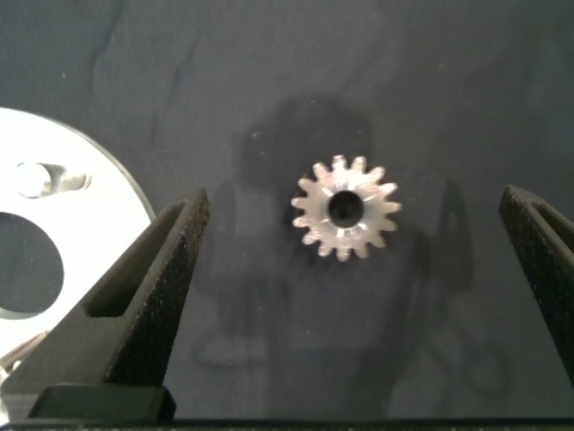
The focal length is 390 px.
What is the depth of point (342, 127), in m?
0.17
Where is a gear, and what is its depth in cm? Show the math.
Location: (354, 213)
Opposite edges: (299, 208), (400, 208)
Size in pixels = 400 - 299 = 101 px
Real size ≈ 4.0 cm
Distance = focal length · real size / size in pixels = 390 · 4.0 / 101 = 15.4 cm
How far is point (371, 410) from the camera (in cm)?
19.8
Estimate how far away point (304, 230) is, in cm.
18.0
